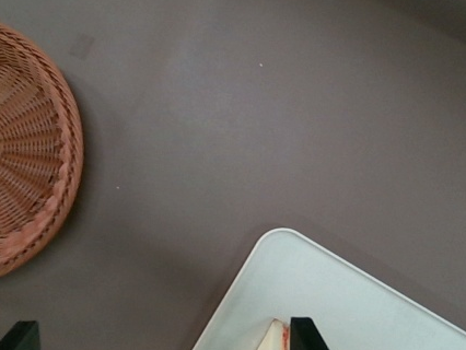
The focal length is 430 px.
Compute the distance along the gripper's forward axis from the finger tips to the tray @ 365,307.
Looks like 12 inches.
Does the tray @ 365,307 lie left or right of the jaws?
From what I can see, right.
